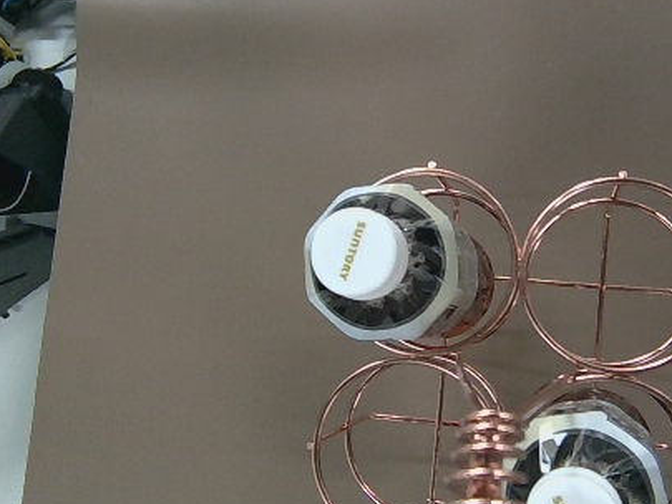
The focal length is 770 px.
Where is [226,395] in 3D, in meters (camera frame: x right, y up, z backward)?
(-0.075, -0.099, -0.544)

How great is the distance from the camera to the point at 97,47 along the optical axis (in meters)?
0.586

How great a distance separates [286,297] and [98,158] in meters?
0.173

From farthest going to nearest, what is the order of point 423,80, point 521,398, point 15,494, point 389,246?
point 15,494 > point 423,80 > point 521,398 > point 389,246

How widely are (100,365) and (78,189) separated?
0.128 m

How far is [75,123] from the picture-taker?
58.4 centimetres

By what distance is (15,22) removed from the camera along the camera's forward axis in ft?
2.296

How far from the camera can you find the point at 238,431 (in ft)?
1.773

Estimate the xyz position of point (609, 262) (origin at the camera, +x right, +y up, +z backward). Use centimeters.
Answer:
(18.4, -0.7, -50.6)

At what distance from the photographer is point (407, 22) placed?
0.548m

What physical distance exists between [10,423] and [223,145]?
31.1 centimetres

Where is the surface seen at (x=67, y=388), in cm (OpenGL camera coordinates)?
(-18.9, -9.7, -56.5)

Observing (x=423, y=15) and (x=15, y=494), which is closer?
(x=423, y=15)

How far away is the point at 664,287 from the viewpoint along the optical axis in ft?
1.632

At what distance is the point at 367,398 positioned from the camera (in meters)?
0.527

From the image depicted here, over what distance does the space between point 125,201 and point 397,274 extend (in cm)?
34.1

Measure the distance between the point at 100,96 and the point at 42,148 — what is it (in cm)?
6.0

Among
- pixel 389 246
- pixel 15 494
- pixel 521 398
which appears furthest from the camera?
pixel 15 494

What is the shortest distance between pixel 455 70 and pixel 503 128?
0.177ft

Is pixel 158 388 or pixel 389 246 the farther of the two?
pixel 158 388

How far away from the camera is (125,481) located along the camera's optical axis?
551 mm

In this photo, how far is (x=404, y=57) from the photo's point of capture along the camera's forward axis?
21.50 inches

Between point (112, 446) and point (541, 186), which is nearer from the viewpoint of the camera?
point (541, 186)
